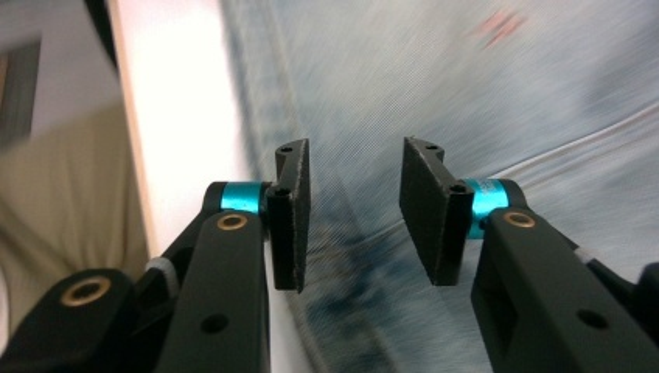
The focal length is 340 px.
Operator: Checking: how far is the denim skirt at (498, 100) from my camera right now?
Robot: 13.9 centimetres
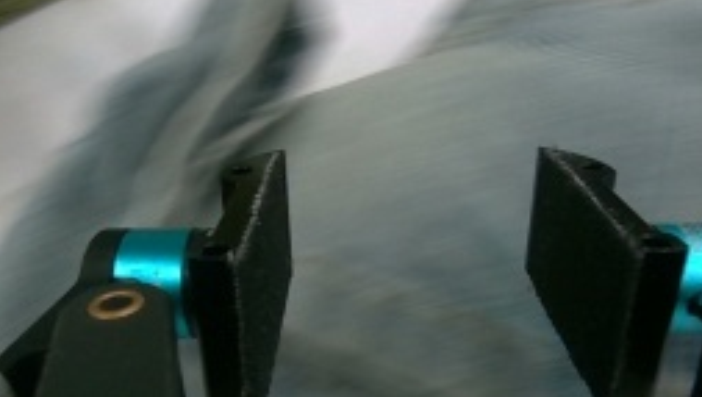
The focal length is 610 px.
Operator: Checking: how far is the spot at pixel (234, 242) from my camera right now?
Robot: 8.2 centimetres
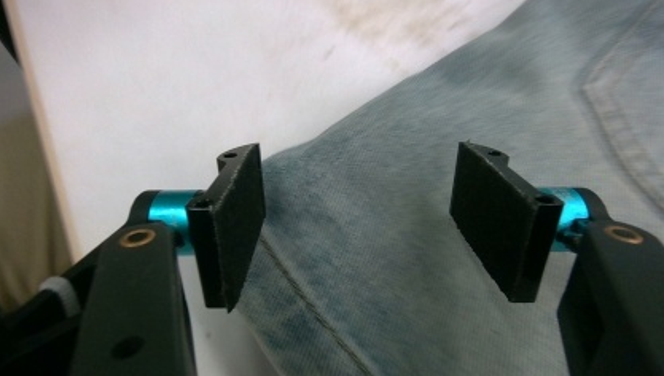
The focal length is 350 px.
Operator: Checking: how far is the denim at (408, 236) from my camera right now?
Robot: 9.6 centimetres
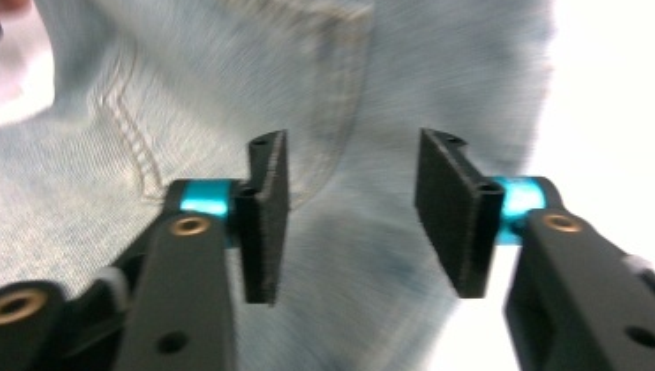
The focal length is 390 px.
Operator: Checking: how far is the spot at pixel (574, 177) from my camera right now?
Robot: 15.3 centimetres
